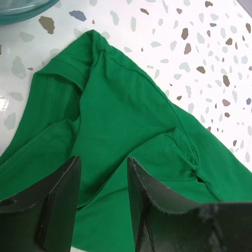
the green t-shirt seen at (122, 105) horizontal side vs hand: Right
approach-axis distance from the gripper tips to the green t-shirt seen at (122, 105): 0.108 m
